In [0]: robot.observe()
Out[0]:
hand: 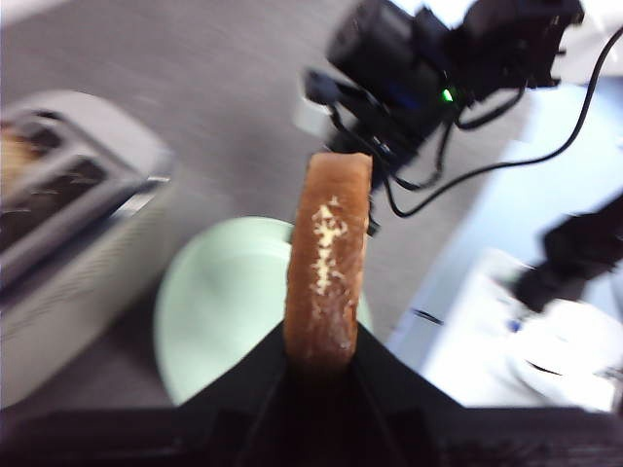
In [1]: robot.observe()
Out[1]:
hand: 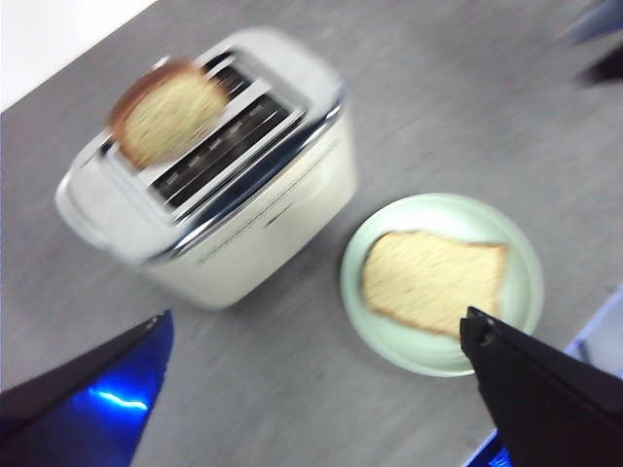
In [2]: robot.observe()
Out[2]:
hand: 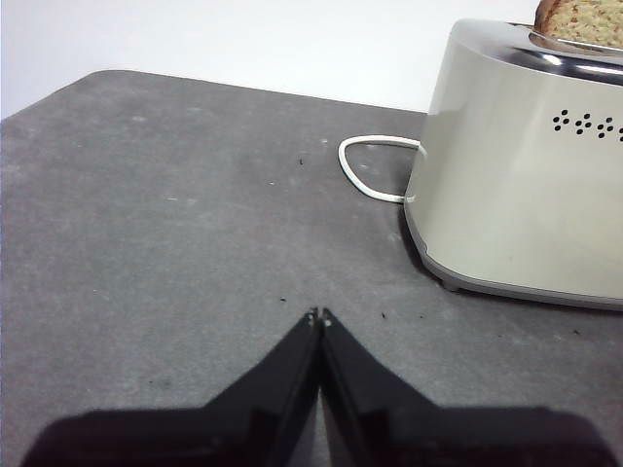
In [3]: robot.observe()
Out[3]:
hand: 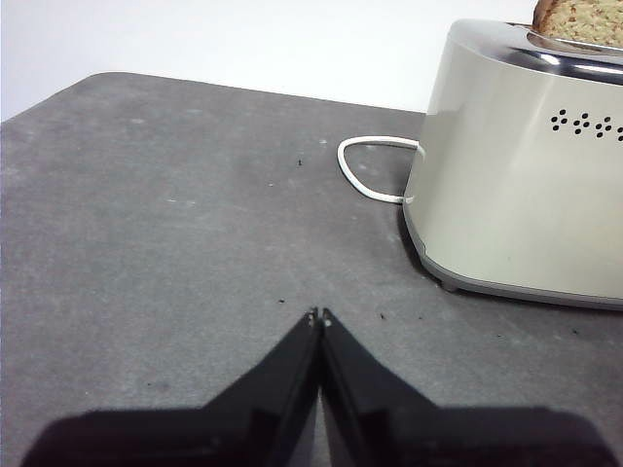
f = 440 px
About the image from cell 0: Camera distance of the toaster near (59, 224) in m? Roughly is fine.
0.34m
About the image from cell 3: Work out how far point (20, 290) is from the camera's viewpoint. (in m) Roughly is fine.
0.29m
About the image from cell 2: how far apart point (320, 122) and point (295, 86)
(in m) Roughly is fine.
0.14m
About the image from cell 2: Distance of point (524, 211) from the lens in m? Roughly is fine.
0.29m
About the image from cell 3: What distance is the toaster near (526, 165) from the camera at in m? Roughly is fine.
0.27m
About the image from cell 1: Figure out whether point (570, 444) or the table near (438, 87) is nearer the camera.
point (570, 444)
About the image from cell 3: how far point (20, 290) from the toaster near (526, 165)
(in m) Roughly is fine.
0.33m
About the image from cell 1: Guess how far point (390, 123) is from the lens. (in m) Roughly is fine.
0.57m
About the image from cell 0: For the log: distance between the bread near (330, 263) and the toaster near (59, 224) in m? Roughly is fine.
0.33m
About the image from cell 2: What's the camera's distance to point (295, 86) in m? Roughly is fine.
0.74m
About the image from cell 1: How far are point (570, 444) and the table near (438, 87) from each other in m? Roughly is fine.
0.56m
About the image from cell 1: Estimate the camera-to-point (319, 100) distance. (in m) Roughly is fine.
0.38m
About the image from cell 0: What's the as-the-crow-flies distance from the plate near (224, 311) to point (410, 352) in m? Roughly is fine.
0.24m
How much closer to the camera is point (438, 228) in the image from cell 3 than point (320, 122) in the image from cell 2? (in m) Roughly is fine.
0.31m
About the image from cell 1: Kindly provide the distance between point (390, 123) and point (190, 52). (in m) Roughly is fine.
0.33m
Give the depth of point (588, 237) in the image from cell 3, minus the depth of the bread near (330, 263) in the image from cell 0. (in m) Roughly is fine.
0.20m
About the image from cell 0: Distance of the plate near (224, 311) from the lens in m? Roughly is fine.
0.45m
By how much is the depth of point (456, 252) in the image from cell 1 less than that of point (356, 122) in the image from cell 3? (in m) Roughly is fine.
0.18m
